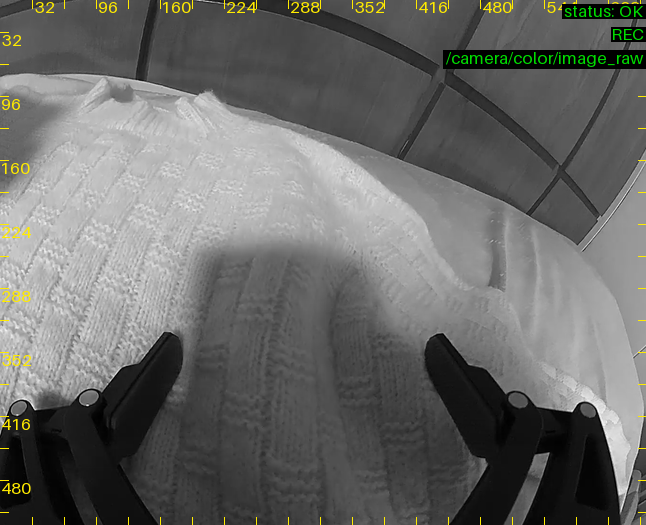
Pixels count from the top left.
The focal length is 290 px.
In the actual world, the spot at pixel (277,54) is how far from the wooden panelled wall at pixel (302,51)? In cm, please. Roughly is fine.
3 cm
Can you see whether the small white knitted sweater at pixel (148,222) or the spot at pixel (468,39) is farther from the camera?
The spot at pixel (468,39)
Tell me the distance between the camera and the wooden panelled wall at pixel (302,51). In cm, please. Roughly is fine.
29 cm
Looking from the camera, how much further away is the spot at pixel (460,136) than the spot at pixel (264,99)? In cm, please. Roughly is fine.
7 cm
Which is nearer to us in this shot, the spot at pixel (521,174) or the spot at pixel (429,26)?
The spot at pixel (429,26)
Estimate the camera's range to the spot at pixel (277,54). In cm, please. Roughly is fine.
29 cm
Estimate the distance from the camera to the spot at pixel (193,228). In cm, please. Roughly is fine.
12 cm
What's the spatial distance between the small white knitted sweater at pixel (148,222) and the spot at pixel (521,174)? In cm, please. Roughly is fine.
59 cm
